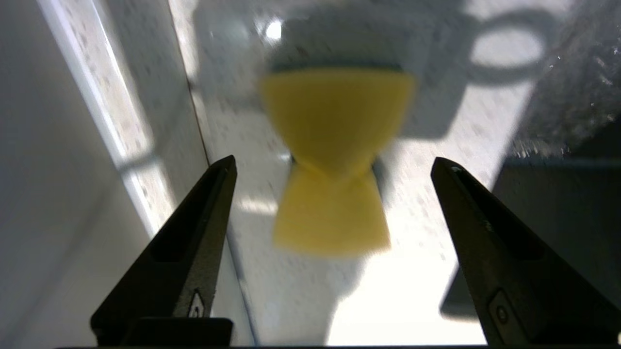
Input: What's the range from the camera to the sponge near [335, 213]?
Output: about 15.6cm
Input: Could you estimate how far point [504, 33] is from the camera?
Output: about 12.2cm
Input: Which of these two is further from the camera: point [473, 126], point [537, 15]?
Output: point [473, 126]
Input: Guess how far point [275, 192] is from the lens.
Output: about 18.6cm
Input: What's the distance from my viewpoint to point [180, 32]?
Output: about 13.6cm
